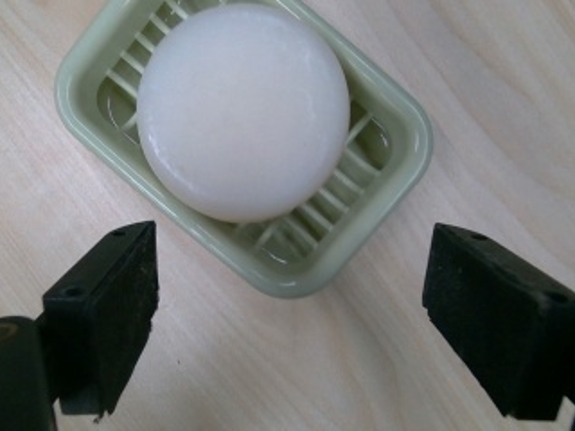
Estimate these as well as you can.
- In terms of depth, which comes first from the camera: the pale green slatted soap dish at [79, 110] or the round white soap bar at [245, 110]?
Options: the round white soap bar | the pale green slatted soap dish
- the round white soap bar
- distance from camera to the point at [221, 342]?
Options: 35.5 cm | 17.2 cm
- 17.2 cm
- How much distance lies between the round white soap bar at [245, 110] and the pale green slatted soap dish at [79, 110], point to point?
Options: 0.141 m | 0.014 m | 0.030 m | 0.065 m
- 0.065 m
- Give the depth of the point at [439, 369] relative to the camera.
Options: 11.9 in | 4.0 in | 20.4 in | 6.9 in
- 6.9 in
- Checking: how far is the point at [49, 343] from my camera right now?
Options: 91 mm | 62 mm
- 62 mm
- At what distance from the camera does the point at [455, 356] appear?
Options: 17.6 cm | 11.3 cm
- 17.6 cm
